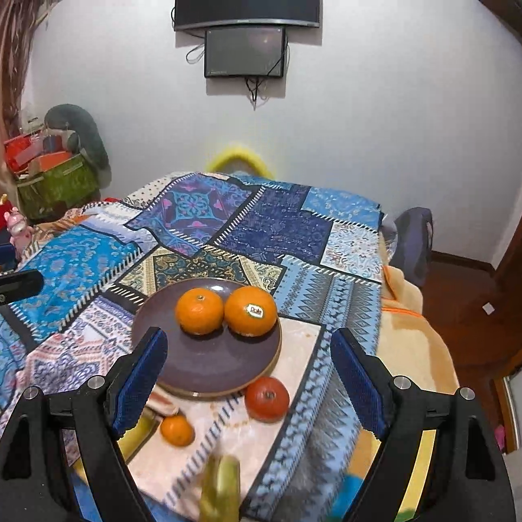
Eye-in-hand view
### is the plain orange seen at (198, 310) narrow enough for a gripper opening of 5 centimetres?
nope

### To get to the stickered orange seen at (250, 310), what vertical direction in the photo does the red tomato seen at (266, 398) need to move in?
up

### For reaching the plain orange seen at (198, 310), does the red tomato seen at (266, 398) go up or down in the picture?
up

